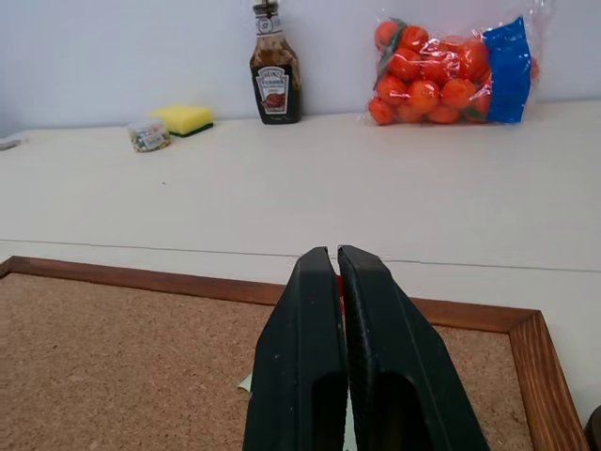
Q1. Give me the range from the camera to pixel (410, 342). Give it in cm. Format: JSON
A1. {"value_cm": 6.4}

Q2. Estimate the real-world distance between pixel (567, 287) and pixel (87, 286). Give it in cm. Format: JSON
A2. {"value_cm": 32.0}

Q3. Work out how far pixel (472, 29) is from the camera's viewpoint. Give it in cm. Format: JSON
A3. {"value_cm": 50.6}

